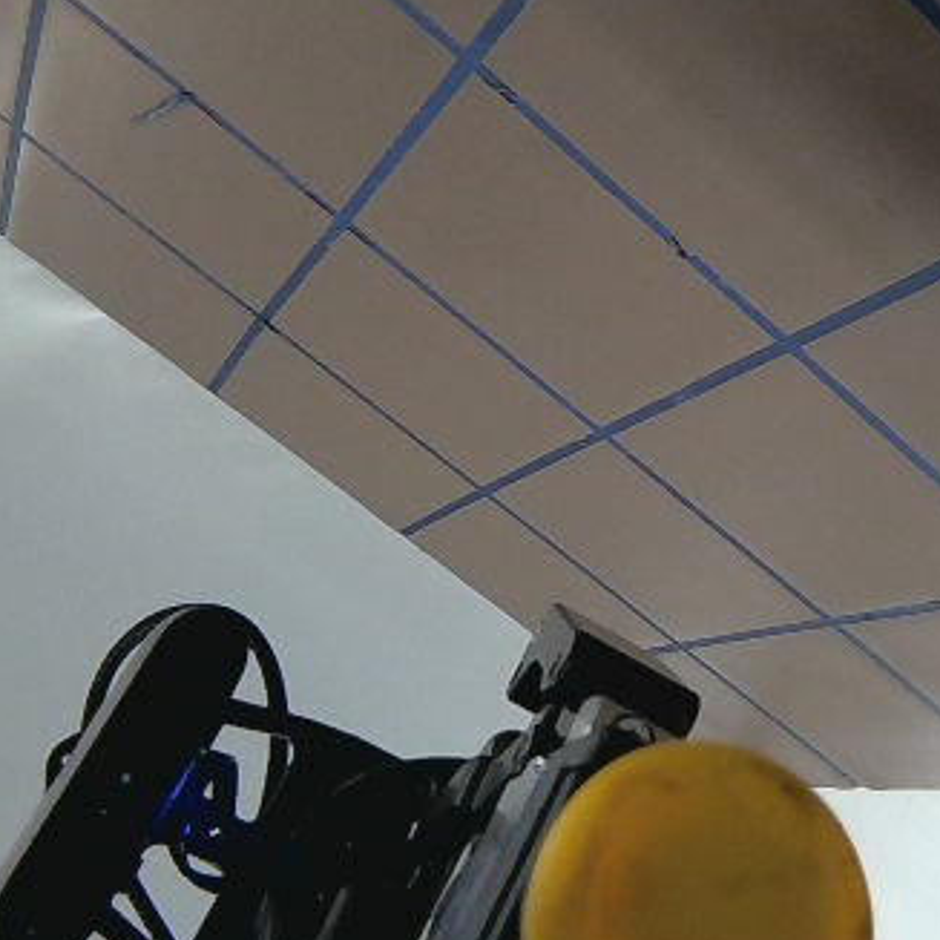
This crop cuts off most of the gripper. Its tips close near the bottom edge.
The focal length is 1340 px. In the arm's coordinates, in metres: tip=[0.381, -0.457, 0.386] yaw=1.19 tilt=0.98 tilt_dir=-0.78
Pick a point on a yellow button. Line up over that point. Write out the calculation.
Yellow button: pixel (697, 918)
Where the gripper would land: above the image
Offset right in the image ≈ -0.001 m
Offset up in the image ≈ 0.036 m (measured in the arm's xy plane; from this camera angle, the point appears below the landing spot)
Image right, in the arm's axes = (cos(yaw), sin(yaw)) = (cos(1.19), sin(1.19)) = (0.372, 0.928)
Image up, in the arm's axes = (-sin(yaw), cos(yaw)) = (-0.928, 0.372)
Move = offset right * image right + offset up * image up = -0.001 * (0.372, 0.928) + 0.036 * (-0.928, 0.372) = (-0.034, 0.012) m
Target = tip + move = (0.381, -0.457) + (-0.034, 0.012) = (0.347, -0.445) m
Distance to move = sqrt((-0.034)^2 + 0.012^2) = 0.036 m
Lined up already (within 0.02 m)? 0.036 >= 0.02, so no
